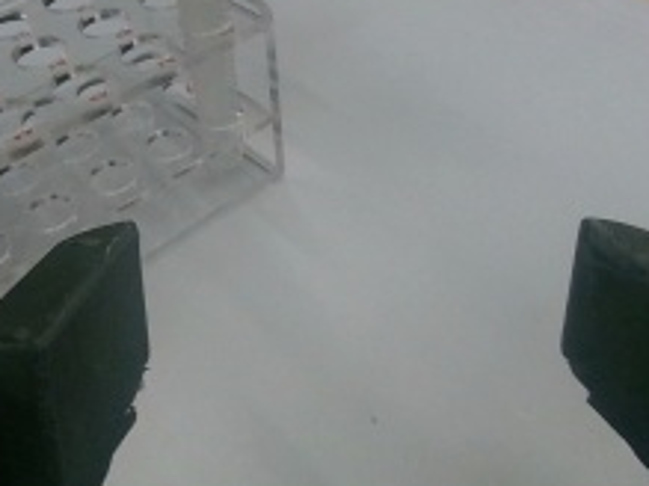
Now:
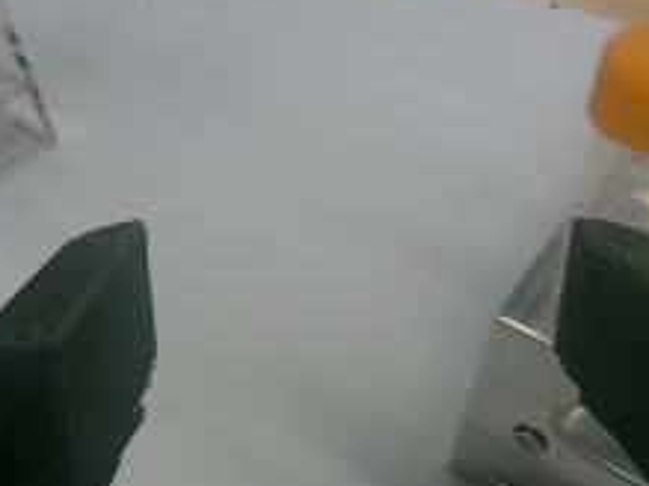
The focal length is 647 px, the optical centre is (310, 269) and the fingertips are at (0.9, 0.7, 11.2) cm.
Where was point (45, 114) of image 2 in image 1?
[281, 148]
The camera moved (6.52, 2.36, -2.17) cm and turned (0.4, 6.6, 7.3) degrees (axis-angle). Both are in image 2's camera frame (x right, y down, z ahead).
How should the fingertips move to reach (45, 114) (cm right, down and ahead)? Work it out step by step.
Same point in image 1: (281, 148)
Lens distortion: small
With the camera's turn undone = (281, 148) rotated by (-0.4, -6.6, -7.3) degrees = (191, 161)
Shift in x = 191 - 45 = 146 px
Pixels from centre = 191 - 310 = -119 px
Depth = (focal length * move right - pixels from centre * move ahead) / shift = (647 * 6.52 - (-119) * (-2.17)) / 146 = (4218.44 - 258.23) / 146 = 3960.21 / 146 = 27.1 cm
Right of the camera = (x - centre x) * depth / focal length = (45 - 310) * 27.1 / 647 = -11.1 cm
Down from the camera = (y - centre y) * depth / focal length = (114 - 269) * 27.1 / 647 = -6.5 cm
Offset = (right, down, depth) - fingertips = (-11.1, -6.5, 27.1) - (0.9, 0.7, 11.2) = (-12.0, -7.2, 15.9) cm
Between the fingers? no
